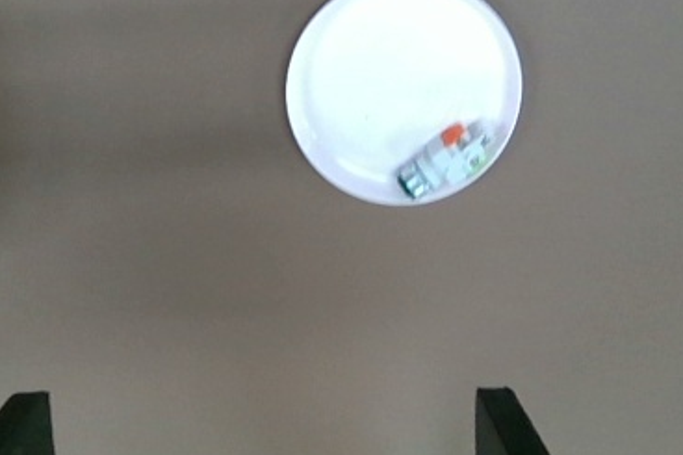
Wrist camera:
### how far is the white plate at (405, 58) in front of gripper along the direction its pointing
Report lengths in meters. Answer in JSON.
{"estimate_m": 0.419}

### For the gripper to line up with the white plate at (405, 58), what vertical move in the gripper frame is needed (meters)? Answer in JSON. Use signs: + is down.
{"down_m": -0.077}

